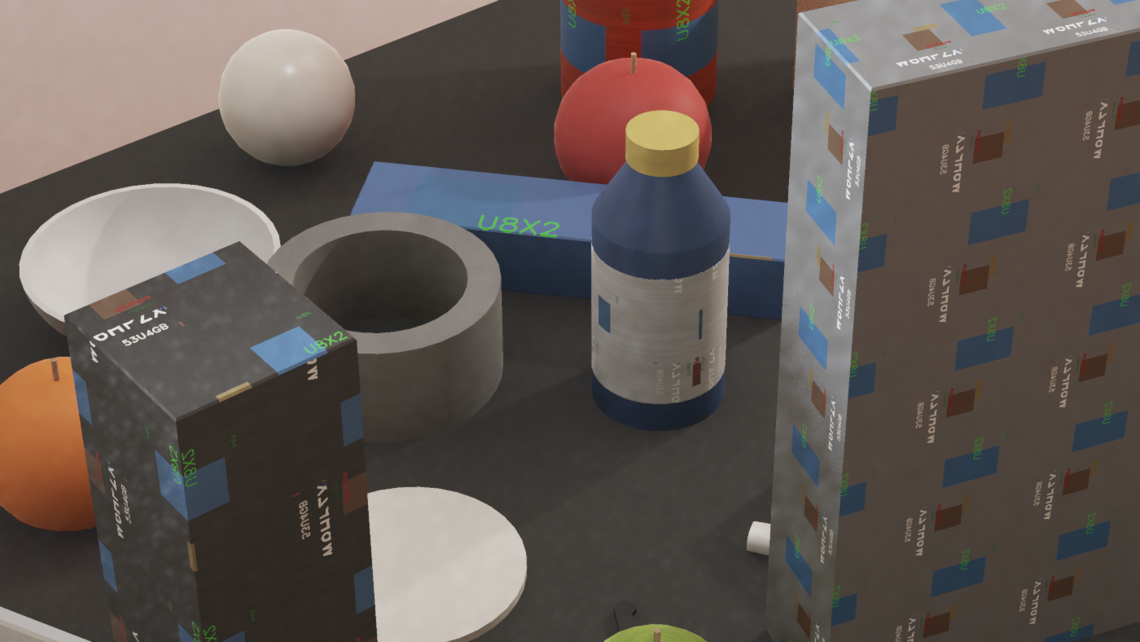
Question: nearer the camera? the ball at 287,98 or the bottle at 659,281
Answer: The bottle.

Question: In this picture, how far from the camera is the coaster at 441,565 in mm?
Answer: About 1044mm.

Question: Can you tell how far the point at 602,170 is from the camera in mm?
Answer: About 1212mm.

